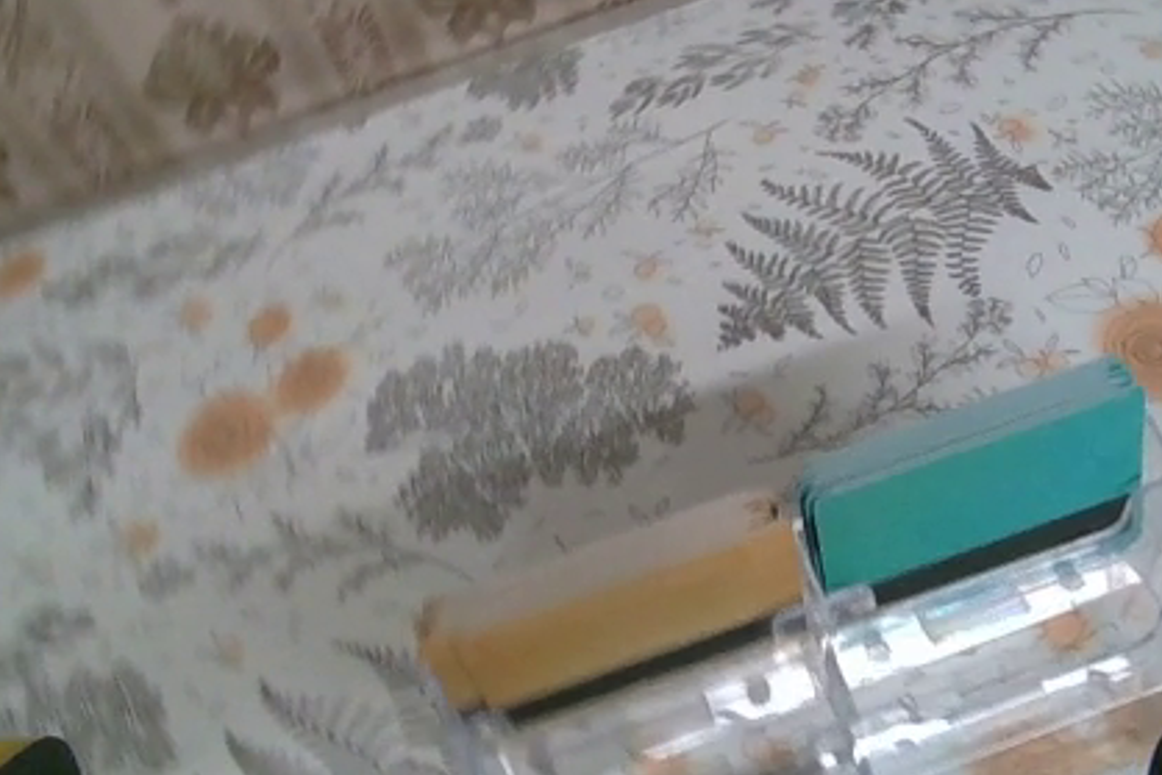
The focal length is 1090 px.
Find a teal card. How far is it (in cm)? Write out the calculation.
Position in the image: (977, 484)
Edges: (808, 546), (1144, 421)
Apparent size = √((1144 - 808)² + (546 - 421)²) = 358 px
Actual size ≈ 9.0 cm
Distance = focal length × actual size / apparent size = 1090 × 9.0 / 358 = 27.4 cm
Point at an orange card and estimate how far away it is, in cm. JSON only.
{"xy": [607, 615], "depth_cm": 26.3}
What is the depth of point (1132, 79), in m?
0.475
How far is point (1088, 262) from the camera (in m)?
0.427
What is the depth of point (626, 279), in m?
0.457
